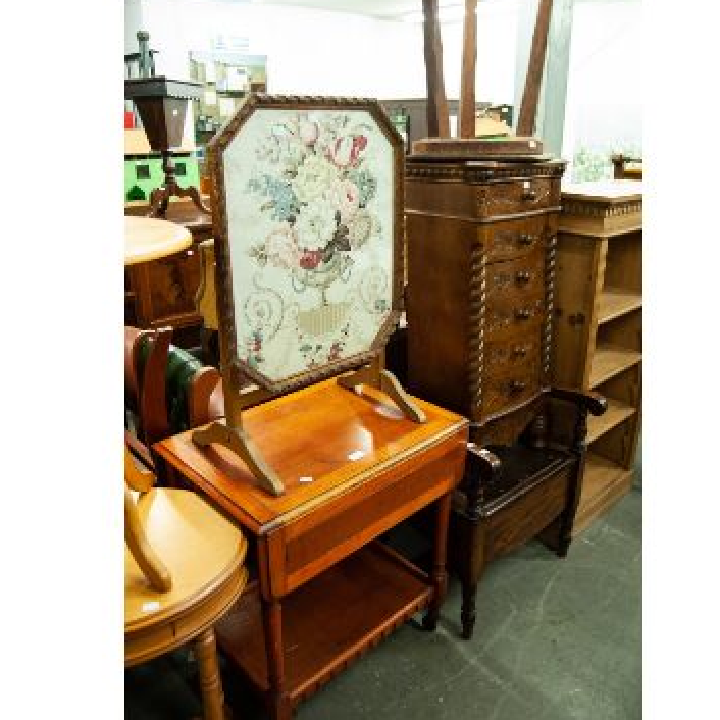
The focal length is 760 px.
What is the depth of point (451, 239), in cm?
221.0
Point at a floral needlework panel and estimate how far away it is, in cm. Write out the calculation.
Location: (309, 237)
Edge pixels: (302, 372), (315, 111)
Size in the image = sqrt((315 - 302)^2 + (372 - 111)^2) = 261 px
Physical size: about 61.3 cm
Depth = focal length * physical size / size in the image = 760 * 61.3 / 261 = 178.5 cm
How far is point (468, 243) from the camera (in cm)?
216.6
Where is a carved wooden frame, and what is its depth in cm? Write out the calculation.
Location: (223, 235)
Edge pixels: (294, 388), (302, 96)
Size in the image = sqrt((302 - 294)^2 + (388 - 96)^2) = 292 px
Physical size: about 60.9 cm
Depth = focal length * physical size / size in the image = 760 * 60.9 / 292 = 158.5 cm
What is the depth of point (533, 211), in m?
2.269
